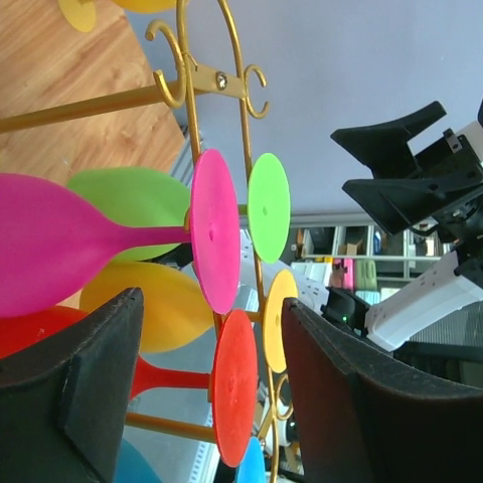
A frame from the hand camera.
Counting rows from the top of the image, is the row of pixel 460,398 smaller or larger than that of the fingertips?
larger
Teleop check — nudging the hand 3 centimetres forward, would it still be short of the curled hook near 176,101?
yes
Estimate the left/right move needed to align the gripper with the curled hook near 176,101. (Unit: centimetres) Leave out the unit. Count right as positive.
-1.5
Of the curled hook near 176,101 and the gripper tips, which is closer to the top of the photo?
the curled hook near 176,101
